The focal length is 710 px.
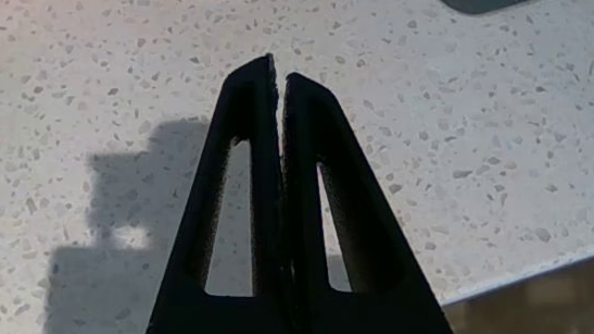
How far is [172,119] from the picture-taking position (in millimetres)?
269

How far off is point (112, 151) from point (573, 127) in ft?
0.572

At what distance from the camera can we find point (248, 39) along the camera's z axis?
0.923ft

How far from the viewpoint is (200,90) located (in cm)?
27.3

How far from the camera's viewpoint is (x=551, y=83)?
0.946ft

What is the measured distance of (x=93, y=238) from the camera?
0.832 ft

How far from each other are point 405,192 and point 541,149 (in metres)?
0.055

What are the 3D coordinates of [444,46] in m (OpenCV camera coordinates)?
(0.057, -0.048, 0.287)

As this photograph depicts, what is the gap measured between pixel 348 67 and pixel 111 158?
0.320 ft

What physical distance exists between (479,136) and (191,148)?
108mm

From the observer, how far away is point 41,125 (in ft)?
0.869

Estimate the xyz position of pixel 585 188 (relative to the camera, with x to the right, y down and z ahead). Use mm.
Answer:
(104, 7, 277)

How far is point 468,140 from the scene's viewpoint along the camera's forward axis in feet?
0.906

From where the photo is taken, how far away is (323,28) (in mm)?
285

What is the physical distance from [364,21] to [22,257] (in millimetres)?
160

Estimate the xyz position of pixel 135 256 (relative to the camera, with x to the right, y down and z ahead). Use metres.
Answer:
(-0.058, 0.032, 0.253)

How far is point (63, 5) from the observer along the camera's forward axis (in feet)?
0.921
